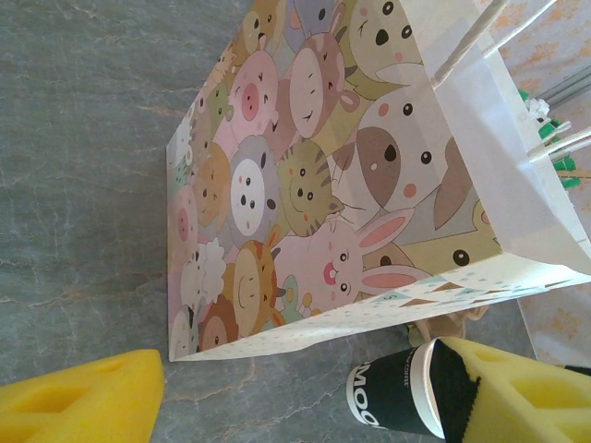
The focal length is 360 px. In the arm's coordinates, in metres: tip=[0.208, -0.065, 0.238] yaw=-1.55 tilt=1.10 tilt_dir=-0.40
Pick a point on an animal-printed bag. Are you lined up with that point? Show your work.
Animal-printed bag: at (349, 197)
Going straight down, the gripper lands at: (96, 397)
Gap right in the picture ~ 0.040 m
Gap up in the picture ~ 0.071 m
Picture right, in the arm's axes = (cos(yaw), sin(yaw)) = (cos(-1.55), sin(-1.55)) = (0.021, -1.000)
Picture up, in the arm's axes = (-sin(yaw), cos(yaw)) = (1.000, 0.021)
Move = gap right * picture right + gap up * picture up = 0.040 * (0.021, -1.000) + 0.071 * (1.000, 0.021) = (0.072, -0.039) m
Target = tip + move = (0.208, -0.065) + (0.072, -0.039) = (0.280, -0.104) m
Length of the move = sqrt(0.072**2 + (-0.039)**2) = 0.082 m
Lined up (within 0.02 m)? 0.082 >= 0.02, so no
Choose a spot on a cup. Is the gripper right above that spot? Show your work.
Cup: at (391, 396)
Going straight down, the gripper lands at: (96, 397)
Gap right in the picture ~ 0.236 m
Gap up in the picture ~ 0.005 m
Picture right, in the arm's axes = (cos(yaw), sin(yaw)) = (cos(-1.55), sin(-1.55)) = (0.021, -1.000)
Picture up, in the arm's axes = (-sin(yaw), cos(yaw)) = (1.000, 0.021)
Move = gap right * picture right + gap up * picture up = 0.236 * (0.021, -1.000) + 0.005 * (1.000, 0.021) = (0.010, -0.236) m
Target = tip + move = (0.208, -0.065) + (0.010, -0.236) = (0.218, -0.301) m
Length of the move = sqrt(0.010**2 + (-0.236)**2) = 0.236 m
Lined up (within 0.02 m)? 0.236 >= 0.02, so no
